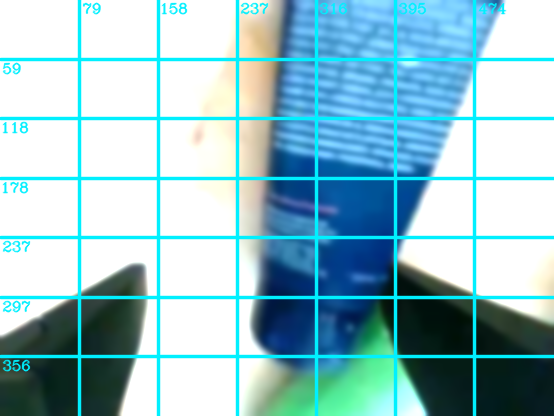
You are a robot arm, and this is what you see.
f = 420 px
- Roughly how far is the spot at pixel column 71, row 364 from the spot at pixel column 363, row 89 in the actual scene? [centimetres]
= 7.1
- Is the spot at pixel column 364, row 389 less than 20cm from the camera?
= yes
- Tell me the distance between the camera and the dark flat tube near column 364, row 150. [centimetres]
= 8.6
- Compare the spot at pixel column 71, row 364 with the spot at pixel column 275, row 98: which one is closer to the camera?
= spot at pixel column 71, row 364
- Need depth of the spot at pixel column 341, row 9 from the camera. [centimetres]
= 8.0
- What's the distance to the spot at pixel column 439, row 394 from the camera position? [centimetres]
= 9.2
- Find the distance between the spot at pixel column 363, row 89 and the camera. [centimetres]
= 8.3
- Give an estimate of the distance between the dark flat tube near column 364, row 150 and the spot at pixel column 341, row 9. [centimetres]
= 2.7
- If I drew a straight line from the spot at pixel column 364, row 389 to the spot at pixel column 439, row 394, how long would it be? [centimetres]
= 2.3
